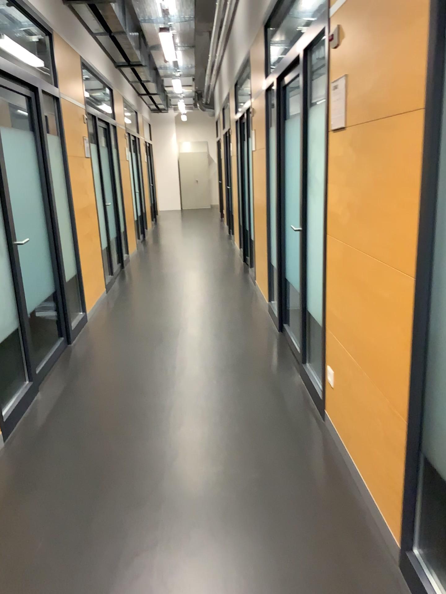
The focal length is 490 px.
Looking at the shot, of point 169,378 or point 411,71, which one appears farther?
point 169,378

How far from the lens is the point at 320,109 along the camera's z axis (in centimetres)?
263

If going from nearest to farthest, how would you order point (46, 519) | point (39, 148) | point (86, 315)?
point (46, 519)
point (39, 148)
point (86, 315)

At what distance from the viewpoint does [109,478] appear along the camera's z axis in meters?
2.37

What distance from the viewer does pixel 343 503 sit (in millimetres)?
2127

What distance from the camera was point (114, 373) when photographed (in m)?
3.60

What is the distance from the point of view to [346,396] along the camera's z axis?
91.8 inches

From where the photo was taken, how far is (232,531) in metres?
2.00

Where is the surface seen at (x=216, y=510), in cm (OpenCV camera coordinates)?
(-3, 95, 213)

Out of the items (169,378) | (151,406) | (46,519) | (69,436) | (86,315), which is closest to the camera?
(46,519)

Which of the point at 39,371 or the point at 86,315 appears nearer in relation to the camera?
the point at 39,371

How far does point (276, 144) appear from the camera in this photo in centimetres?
396

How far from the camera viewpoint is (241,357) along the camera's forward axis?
3.81 metres

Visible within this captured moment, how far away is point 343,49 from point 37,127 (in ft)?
8.96

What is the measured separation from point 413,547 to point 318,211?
1.70 meters

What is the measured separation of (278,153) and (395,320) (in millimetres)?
2484

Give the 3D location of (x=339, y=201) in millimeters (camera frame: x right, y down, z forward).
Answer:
(544, -412, 2291)

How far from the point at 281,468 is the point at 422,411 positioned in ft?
3.42

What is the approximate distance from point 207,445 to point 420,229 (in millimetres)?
1688

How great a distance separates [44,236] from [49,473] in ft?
6.57

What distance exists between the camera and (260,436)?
2699 mm

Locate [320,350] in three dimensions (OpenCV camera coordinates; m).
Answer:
(0.56, 0.34, 2.80)

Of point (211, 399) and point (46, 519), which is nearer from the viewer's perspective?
point (46, 519)
